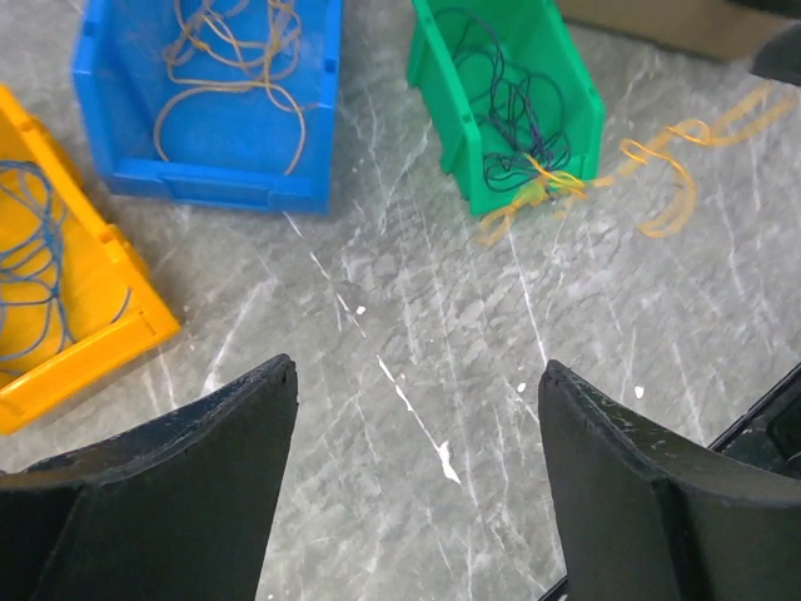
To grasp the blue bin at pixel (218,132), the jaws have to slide left.
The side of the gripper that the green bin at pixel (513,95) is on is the right.
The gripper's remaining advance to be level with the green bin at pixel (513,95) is 38.9 cm.
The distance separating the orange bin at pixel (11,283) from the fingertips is 36.8 cm.
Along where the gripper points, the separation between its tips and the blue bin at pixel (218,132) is 29.7 cm.
